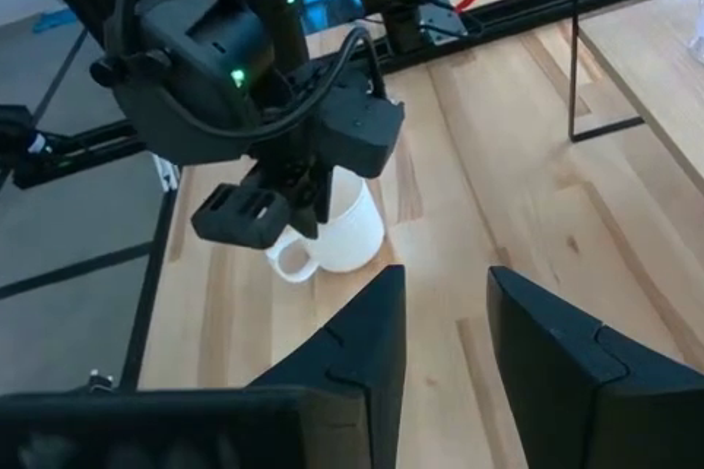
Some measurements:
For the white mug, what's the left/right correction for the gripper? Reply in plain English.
7.5 centimeters to the left.
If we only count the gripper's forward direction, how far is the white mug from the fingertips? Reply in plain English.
Approximately 31.5 centimeters.
